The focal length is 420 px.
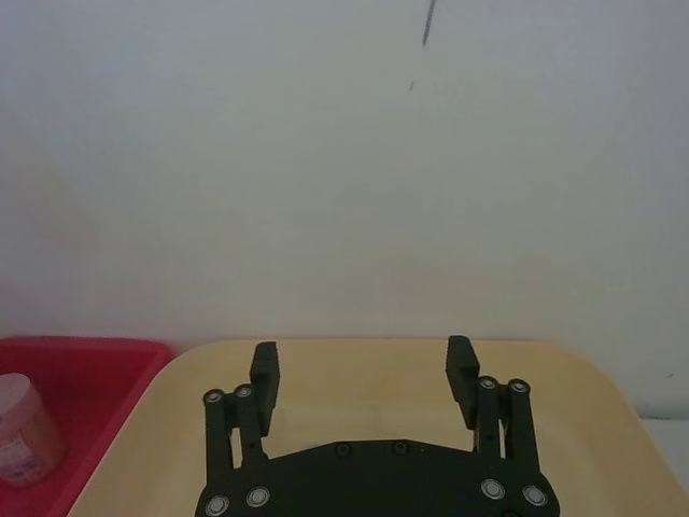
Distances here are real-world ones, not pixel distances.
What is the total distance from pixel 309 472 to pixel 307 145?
0.740 feet

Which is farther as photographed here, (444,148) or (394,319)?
(394,319)

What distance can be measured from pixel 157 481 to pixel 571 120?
1.277 ft

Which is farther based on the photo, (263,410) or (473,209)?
(473,209)

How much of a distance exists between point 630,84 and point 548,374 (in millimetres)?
218

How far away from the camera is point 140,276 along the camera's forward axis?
359mm

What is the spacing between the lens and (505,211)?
0.969 feet

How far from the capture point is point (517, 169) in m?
0.281

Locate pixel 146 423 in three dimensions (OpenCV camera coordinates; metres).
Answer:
(-0.150, 0.124, 0.315)

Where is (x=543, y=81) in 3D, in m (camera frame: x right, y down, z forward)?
(0.120, -0.108, 0.255)

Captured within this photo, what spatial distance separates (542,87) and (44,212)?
1.232 feet

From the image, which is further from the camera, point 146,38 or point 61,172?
point 61,172

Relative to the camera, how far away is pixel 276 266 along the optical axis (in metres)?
0.341

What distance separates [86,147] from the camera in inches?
11.99

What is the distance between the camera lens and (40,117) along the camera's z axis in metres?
0.297

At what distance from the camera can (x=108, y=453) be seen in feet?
0.900

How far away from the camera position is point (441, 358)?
0.348 metres

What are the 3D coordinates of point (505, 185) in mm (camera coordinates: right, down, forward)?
(108, -50, 287)

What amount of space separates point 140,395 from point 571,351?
34.4 centimetres

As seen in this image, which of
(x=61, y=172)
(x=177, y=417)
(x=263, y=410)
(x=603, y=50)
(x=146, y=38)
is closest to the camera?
(x=263, y=410)

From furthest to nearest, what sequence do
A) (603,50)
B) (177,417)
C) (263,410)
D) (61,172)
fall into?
(177,417)
(61,172)
(603,50)
(263,410)

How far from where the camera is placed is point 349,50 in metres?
0.259

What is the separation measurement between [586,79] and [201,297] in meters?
0.324
